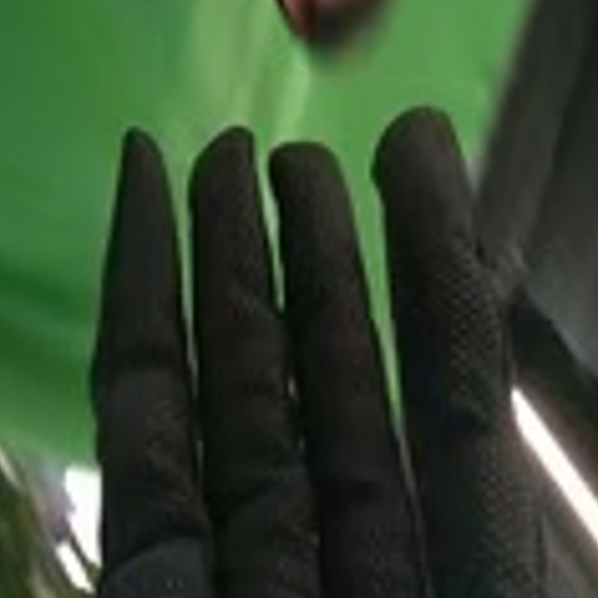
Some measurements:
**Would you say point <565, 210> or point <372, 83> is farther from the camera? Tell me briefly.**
Probably point <565, 210>.

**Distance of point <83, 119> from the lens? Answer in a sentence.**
I'd say 4.0 feet.

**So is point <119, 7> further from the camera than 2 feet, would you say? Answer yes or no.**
yes

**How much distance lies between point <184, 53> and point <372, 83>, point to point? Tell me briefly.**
Roughly 1.3 feet.

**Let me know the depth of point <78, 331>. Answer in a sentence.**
That's 4.3 feet.

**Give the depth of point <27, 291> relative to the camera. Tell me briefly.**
Approximately 4.2 feet.

